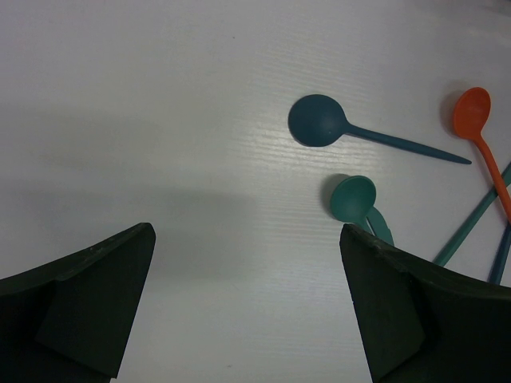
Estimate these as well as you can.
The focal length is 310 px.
Printed on a clear overhead transparency and flipped over, which side of the blue spoon at (318, 121) would the red-orange spoon at (473, 107) show up on, right or left?
Left.
In a selfie-style mirrored version of this photo, is the red-orange spoon at (473, 107) on the left side?
Yes.
Is a left pan the correct fix for the teal handle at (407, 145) being off-centre?
No.
To slide the blue spoon at (318, 121) toward the teal handle, which way should I push it, left or right, from the camera's view?
Right.
